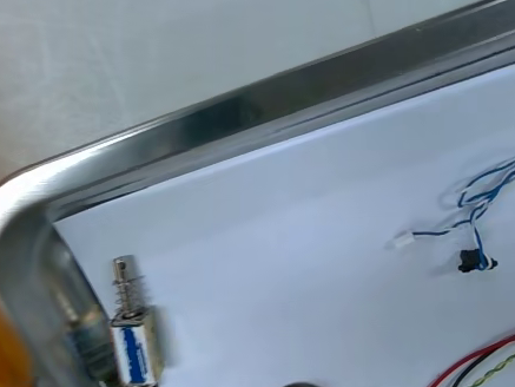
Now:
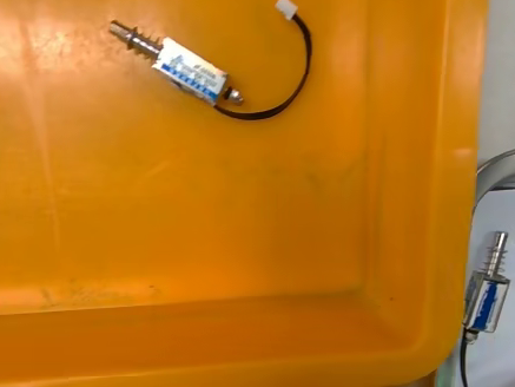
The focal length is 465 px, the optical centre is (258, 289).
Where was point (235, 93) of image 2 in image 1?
out of view
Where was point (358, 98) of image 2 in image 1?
out of view
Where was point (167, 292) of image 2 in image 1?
out of view
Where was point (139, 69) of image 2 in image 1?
out of view
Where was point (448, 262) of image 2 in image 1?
out of view
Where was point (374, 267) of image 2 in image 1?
out of view
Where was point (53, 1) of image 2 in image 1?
out of view
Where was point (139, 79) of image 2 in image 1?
out of view
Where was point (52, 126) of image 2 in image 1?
out of view
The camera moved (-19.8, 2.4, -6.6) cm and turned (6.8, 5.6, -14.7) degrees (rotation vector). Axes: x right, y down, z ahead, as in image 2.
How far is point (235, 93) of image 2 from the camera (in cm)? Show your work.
In image 1: out of view, so can't triangulate
Estimated depth ≈ 20.3 cm
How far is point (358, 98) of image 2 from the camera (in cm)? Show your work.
In image 1: out of view, so can't triangulate
Estimated depth ≈ 21.9 cm
